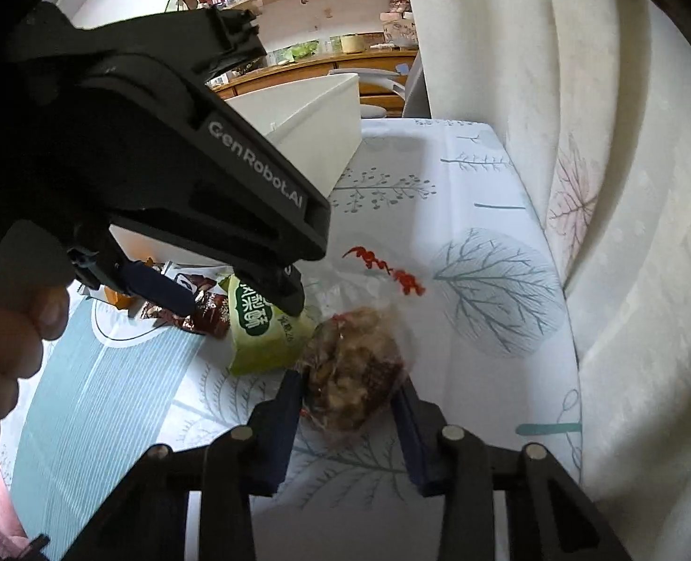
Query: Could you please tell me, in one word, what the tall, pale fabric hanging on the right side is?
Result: Curtain
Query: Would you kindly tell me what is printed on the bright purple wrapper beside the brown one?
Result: The wrapper beside the brown one is green rather than purple, and it has Chinese characters printed on it.
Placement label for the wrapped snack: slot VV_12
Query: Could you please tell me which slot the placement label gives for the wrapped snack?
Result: Slot VV_12
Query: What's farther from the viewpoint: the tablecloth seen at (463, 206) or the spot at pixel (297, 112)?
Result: The tablecloth seen at (463, 206).
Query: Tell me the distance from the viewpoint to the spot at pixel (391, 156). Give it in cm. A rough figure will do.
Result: About 30 centimetres.
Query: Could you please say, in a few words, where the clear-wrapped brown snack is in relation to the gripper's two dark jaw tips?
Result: Between the jaw tips
